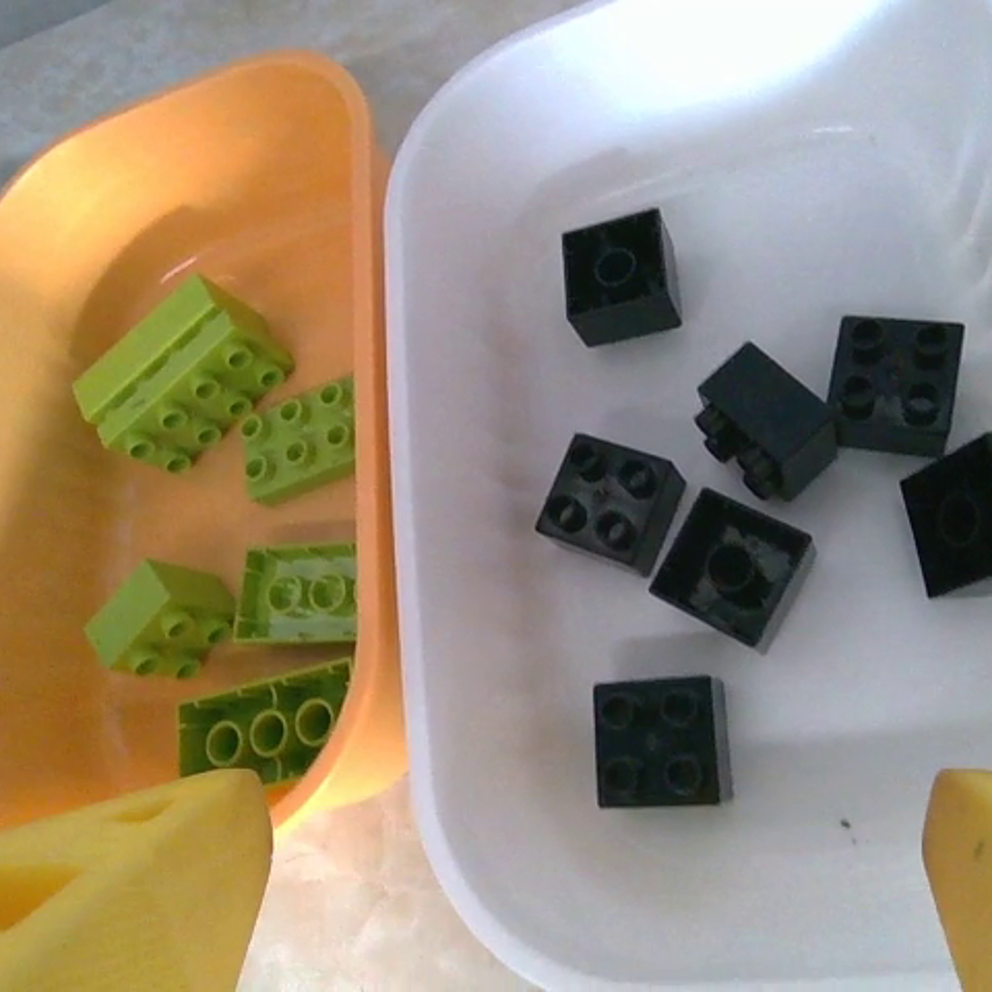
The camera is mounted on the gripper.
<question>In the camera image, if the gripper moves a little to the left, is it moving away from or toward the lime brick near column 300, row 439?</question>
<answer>toward</answer>
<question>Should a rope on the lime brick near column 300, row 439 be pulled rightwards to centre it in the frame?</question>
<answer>yes</answer>
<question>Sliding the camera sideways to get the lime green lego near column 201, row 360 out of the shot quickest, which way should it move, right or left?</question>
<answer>right</answer>
